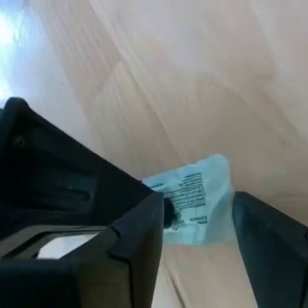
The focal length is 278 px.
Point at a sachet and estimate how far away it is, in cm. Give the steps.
Pixel: (191, 203)
Edges: (183, 166), (210, 242)
Size in the image = sqrt((210 - 183)**2 + (242 - 166)**2) = 81 px
Physical size ~ 3.7 cm
Depth = focal length * physical size / size in the image = 278 * 3.7 / 81 = 12.7 cm
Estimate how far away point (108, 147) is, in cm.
16.6
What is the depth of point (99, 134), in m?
0.170
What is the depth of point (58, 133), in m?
0.119
